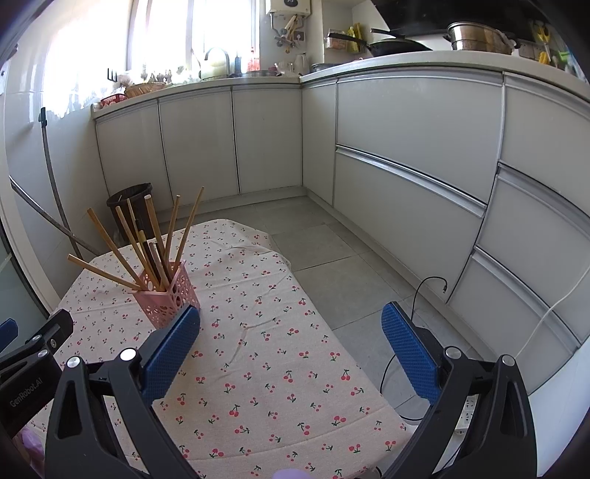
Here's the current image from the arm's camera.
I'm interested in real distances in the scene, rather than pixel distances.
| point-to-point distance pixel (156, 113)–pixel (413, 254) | 134 cm. |
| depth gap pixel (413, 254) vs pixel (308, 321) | 33 cm. |
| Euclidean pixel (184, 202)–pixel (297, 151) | 74 cm. |
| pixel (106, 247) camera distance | 88 cm. |
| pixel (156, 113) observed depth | 89 cm. |
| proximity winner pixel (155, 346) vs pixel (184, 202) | Pixel (155, 346). |
